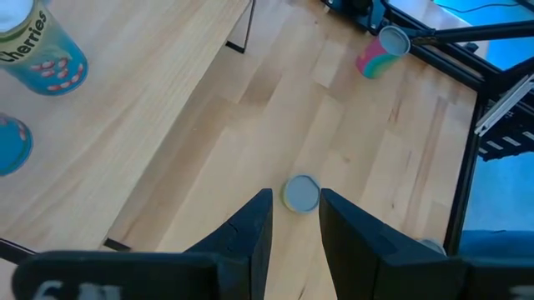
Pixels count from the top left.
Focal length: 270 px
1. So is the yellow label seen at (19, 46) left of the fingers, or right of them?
That's left.
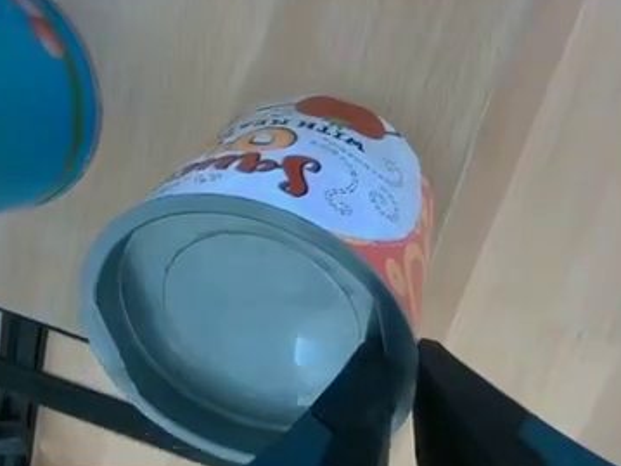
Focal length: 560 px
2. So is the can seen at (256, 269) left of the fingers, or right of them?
That's left.
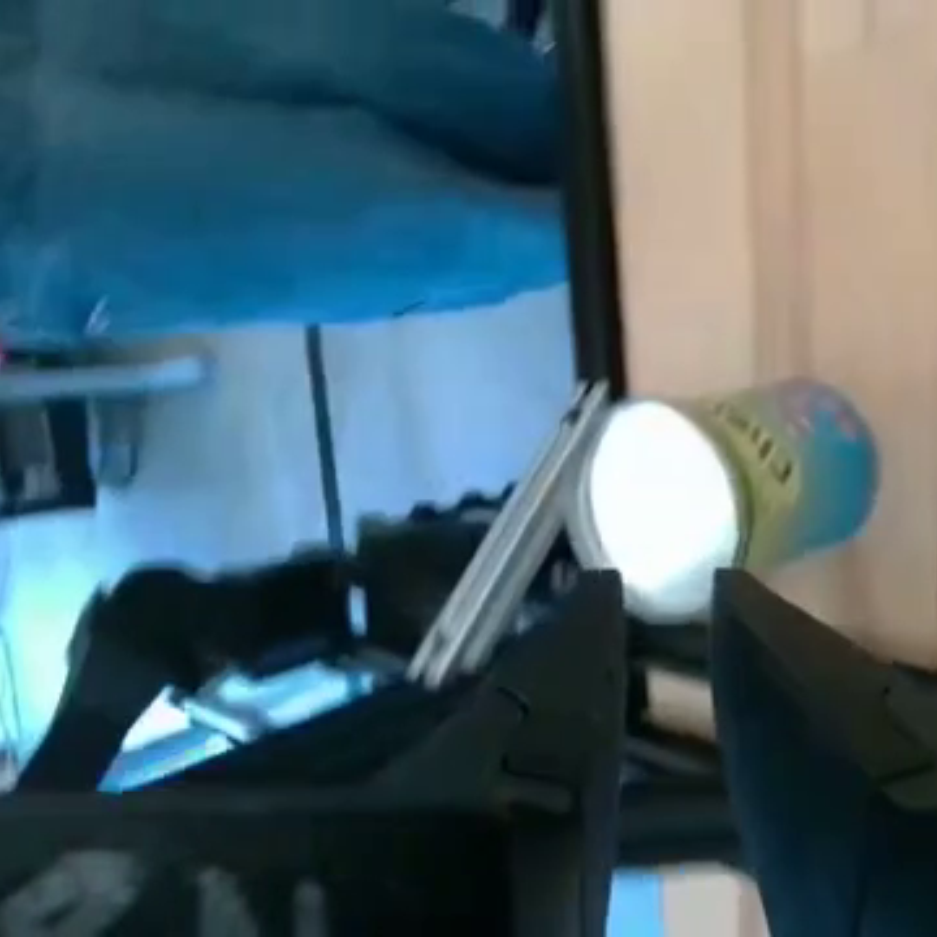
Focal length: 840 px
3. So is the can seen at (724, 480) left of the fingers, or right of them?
That's right.
